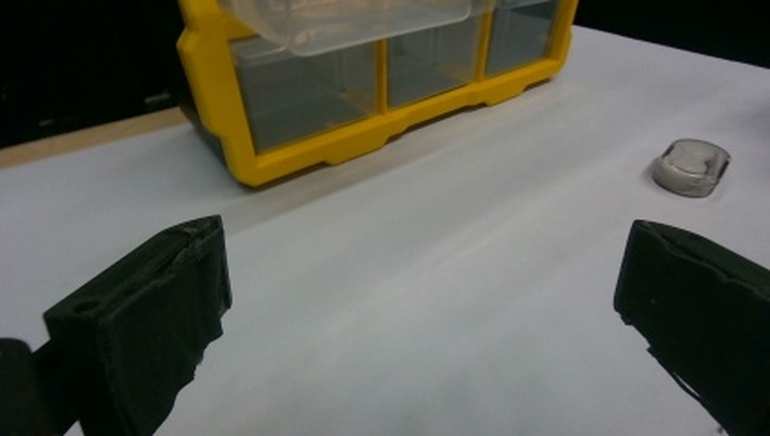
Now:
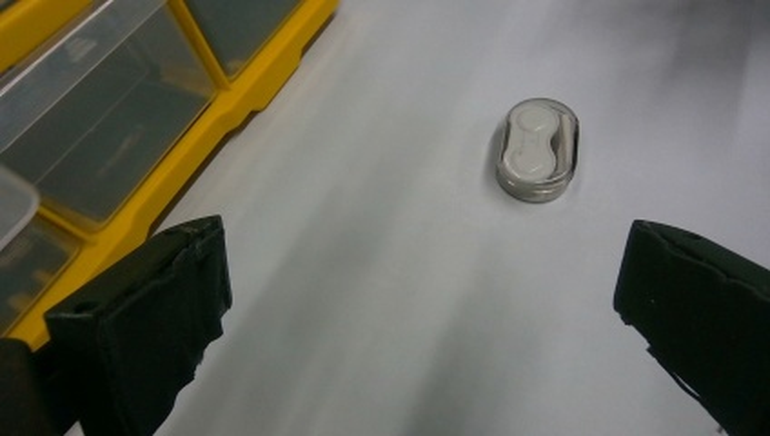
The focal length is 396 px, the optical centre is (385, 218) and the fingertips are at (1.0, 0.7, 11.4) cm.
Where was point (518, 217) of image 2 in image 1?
[665, 198]
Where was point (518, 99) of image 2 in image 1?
[685, 137]
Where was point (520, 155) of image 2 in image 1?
[678, 159]
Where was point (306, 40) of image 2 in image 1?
[530, 82]
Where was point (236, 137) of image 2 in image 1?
[468, 112]
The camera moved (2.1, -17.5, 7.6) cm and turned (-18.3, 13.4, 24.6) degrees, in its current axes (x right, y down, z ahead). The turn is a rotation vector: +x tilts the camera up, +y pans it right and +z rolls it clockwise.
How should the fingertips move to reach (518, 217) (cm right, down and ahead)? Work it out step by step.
Same point in image 1: (665, 198)
Lens distortion: small
Without the rotation = (665, 198) rotated by (18.3, -13.4, -24.6) degrees = (509, -19)
Shift in y = -19 - 217 = -236 px
Pixels from centre = -19 - 218 = -237 px
Depth = (focal length × move down - pixels from centre × move ahead) / shift = (396 × (-17.5) - (-237) × 7.6) / (-236) = (-6930 - (-1801.2)) / (-236) = -5128.8 / (-236) = 21.7 cm
Right of the camera = (x - centre x) × depth / focal length = (518 - 385) × 21.7 / 396 = 7.3 cm
Down from the camera = (y - centre y) × depth / focal length = (217 - 218) × 21.7 / 396 = -0.1 cm
Offset = (right, down, depth) - fingertips = (7.3, -0.1, 21.7) - (1.0, 0.7, 11.4) = (6.3, -0.8, 10.3) cm
Between the fingers? no
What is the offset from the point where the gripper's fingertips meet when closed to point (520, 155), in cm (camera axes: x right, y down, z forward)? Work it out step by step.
Same point in image 1: (678, 159)
Lens distortion: small
Without the rotation = (678, 159) rotated by (18.3, -13.4, -24.6) degrees = (510, -66)
Shift in y = -66 - 155 = -221 px
Pixels from centre = -66 - 218 = -284 px
Depth = (focal length × move down - pixels from centre × move ahead) / shift = (396 × (-17.5) - (-284) × 7.6) / (-221) = (-6930 - (-2158.4)) / (-221) = -4771.6 / (-221) = 21.6 cm
Right of the camera = (x - centre x) × depth / focal length = (520 - 385) × 21.6 / 396 = 7.4 cm
Down from the camera = (y - centre y) × depth / focal length = (155 - 218) × 21.6 / 396 = -3.4 cm
Offset = (right, down, depth) - fingertips = (7.4, -3.4, 21.6) - (1.0, 0.7, 11.4) = (6.4, -4.1, 10.2) cm
Between the fingers? no
